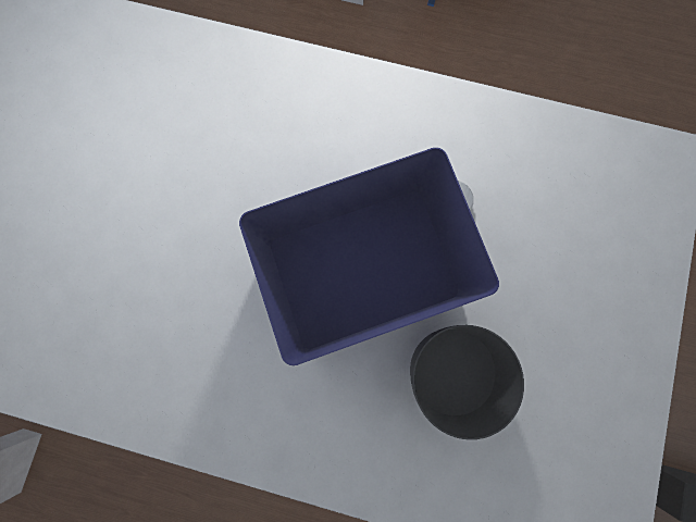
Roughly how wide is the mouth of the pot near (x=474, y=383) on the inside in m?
about 0.194 meters
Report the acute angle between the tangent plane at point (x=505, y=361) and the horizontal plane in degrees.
about 84 deg
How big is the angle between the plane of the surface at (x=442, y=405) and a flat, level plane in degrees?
about 1 deg
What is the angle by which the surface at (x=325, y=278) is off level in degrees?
about 0 deg
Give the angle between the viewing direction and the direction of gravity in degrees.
about 8 deg
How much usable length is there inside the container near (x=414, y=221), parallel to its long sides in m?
about 0.350 meters
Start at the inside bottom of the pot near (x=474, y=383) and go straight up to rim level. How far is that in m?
about 0.098 meters
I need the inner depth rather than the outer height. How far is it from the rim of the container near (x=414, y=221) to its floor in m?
about 0.214 meters
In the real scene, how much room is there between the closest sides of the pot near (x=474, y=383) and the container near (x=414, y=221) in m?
about 0.039 meters
